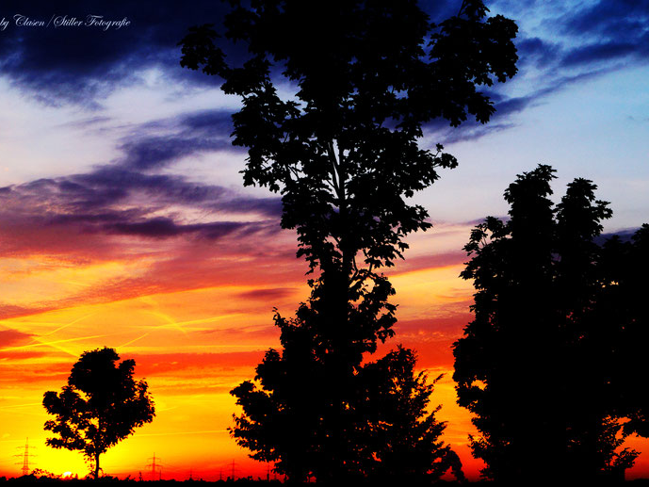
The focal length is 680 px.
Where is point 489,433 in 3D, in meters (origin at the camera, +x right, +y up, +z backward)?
(9.42, -10.87, -38.54)

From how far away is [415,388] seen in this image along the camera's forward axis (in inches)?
1708

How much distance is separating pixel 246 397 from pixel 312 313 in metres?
4.32

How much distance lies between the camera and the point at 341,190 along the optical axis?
2306 cm

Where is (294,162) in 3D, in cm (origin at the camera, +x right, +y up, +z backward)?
(-102, 276, -2332)

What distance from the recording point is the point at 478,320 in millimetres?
40089

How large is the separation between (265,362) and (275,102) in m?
8.84

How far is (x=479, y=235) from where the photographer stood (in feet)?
136

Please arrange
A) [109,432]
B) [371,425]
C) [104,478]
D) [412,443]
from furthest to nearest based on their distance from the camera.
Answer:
[109,432] → [412,443] → [371,425] → [104,478]

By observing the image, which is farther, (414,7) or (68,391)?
(68,391)

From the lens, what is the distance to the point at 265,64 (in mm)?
23618

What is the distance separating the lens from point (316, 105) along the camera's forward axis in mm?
22760

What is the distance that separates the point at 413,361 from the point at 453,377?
16.2 m

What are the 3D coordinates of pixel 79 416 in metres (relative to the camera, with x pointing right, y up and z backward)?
(-20.79, -14.75, -59.16)

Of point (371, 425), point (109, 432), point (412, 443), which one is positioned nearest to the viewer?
point (371, 425)

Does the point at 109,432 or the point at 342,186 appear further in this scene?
the point at 109,432

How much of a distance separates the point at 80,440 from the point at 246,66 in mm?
45575

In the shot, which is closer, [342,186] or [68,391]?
[342,186]

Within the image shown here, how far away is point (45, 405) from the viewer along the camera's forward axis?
194ft

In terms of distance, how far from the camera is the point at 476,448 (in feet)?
127

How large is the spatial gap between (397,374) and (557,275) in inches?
815

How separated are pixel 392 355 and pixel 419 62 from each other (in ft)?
31.9

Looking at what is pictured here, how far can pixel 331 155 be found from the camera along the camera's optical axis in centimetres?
2324
